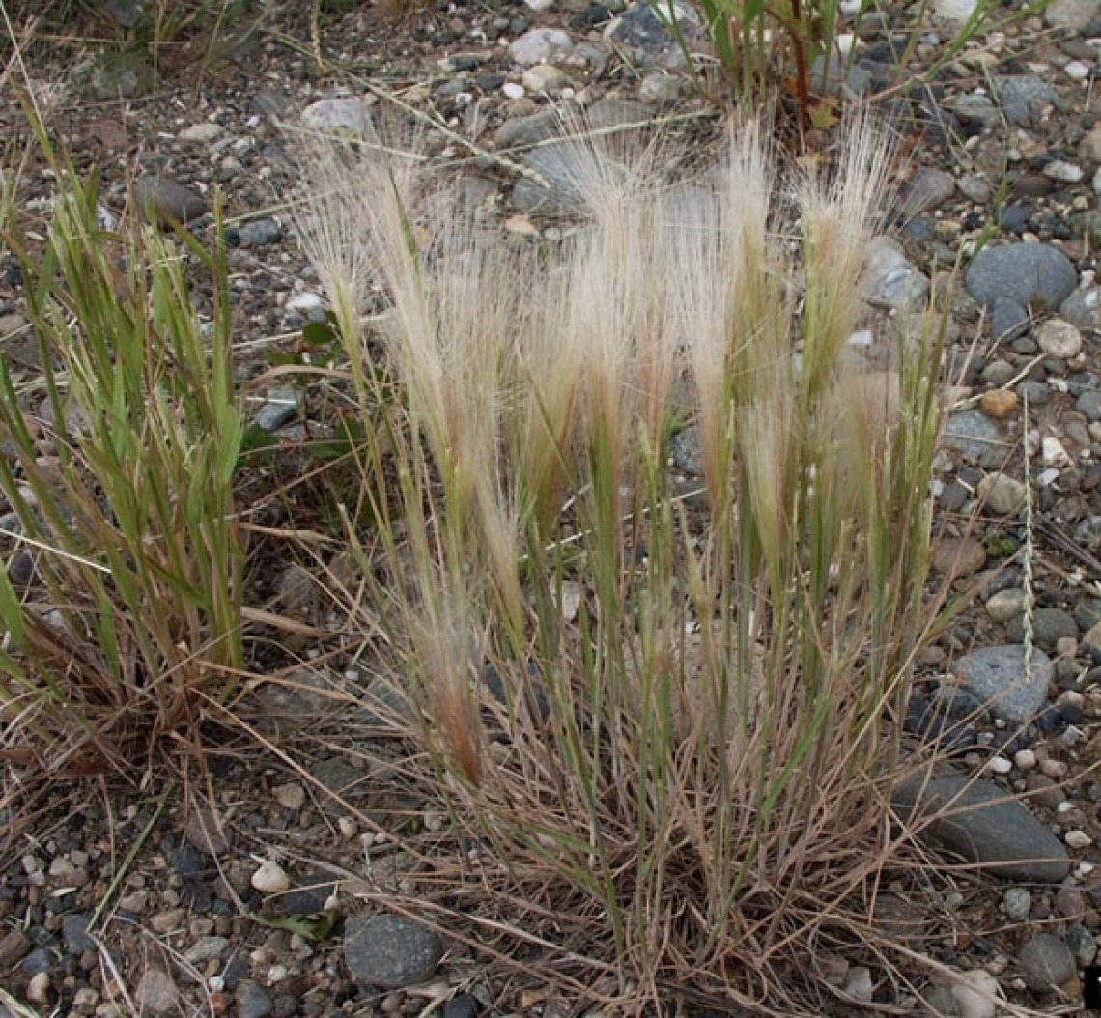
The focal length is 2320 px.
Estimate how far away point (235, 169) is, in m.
1.60
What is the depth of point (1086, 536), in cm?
126.2
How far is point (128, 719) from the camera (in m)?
1.18
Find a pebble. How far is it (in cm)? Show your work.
Position in the image: (391, 949)
Edge pixels: (344, 942), (440, 957)
Size in pixels = sqrt((440 - 344)^2 + (957 - 942)^2) = 97 px
Real size ≈ 4.6 cm
Distance from the camera = focal length * real size / size in pixels = 2320 * 4.6 / 97 = 110.0 cm
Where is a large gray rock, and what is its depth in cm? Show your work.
Position in the image: (982, 827)
Edge pixels: (901, 785), (1068, 870)
Size in pixels = sqrt((1068 - 901)^2 + (870 - 785)^2) = 187 px
Real size ≈ 9.0 cm
Distance from the camera = focal length * real size / size in pixels = 2320 * 9.0 / 187 = 111.7 cm
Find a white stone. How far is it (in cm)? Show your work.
Position in the image: (339, 117)
Edge pixels: (301, 116), (409, 100)
Size in pixels = sqrt((409 - 301)^2 + (116 - 100)^2) = 109 px
Real size ≈ 7.5 cm
Distance from the camera = focal length * real size / size in pixels = 2320 * 7.5 / 109 = 159.6 cm
